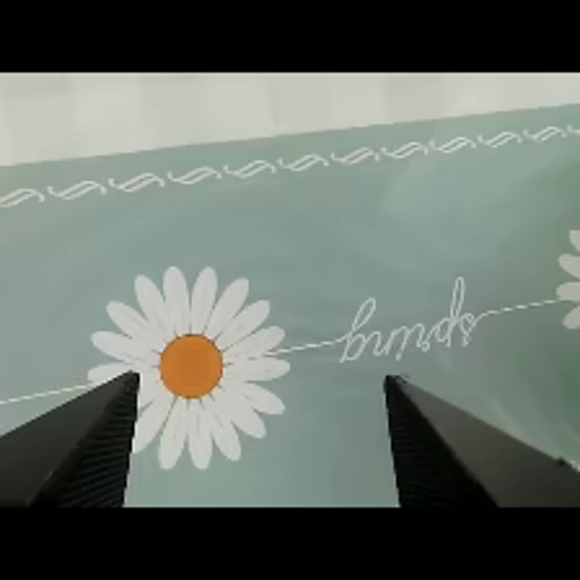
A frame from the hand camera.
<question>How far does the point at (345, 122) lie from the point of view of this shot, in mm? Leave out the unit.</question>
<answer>393</answer>
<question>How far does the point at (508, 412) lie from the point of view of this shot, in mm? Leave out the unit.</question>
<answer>412</answer>
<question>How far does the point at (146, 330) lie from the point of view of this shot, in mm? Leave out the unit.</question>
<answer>362</answer>
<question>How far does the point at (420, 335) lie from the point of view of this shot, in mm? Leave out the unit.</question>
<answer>400</answer>
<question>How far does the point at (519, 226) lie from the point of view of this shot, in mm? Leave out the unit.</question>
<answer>416</answer>
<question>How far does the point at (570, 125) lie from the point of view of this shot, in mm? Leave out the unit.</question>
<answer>426</answer>
